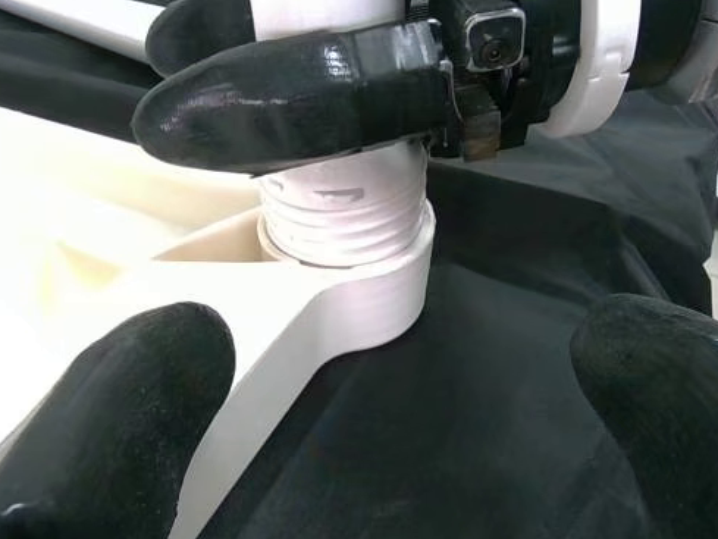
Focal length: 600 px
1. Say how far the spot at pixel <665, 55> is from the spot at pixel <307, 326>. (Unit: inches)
4.3 inches
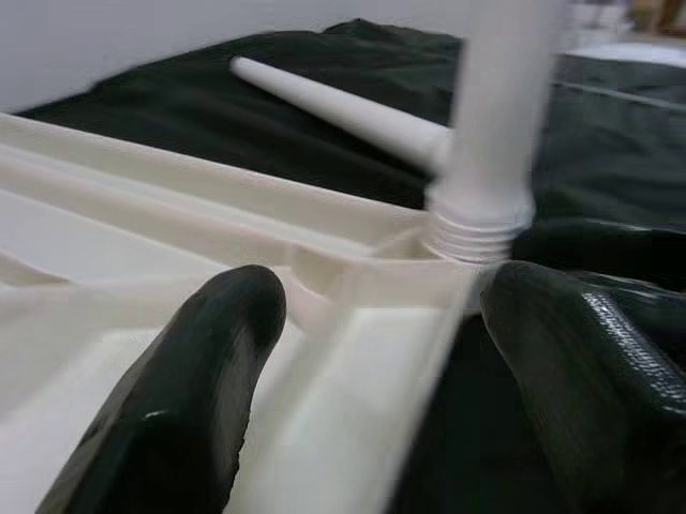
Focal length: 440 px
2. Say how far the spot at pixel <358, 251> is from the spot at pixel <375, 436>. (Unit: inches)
4.2 inches
